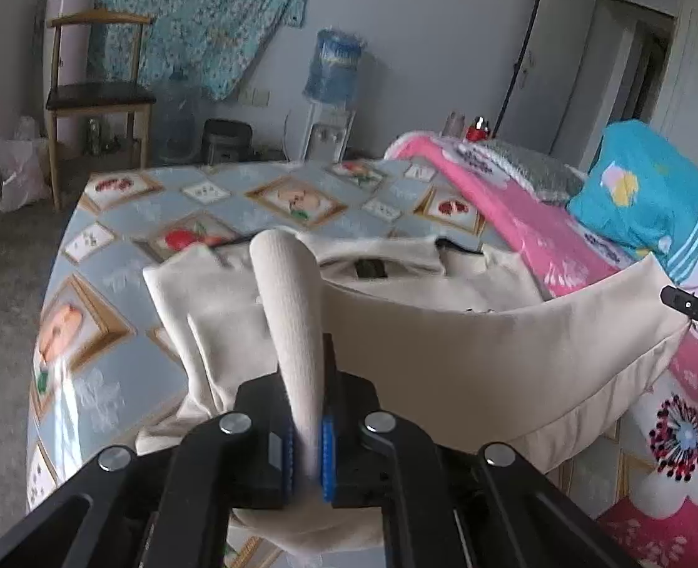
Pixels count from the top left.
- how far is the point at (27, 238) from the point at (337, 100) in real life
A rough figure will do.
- ~158 cm
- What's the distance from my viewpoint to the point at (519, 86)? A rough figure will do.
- Somewhere near 231 cm.
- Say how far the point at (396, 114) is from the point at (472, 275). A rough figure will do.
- About 199 cm, straight-line.
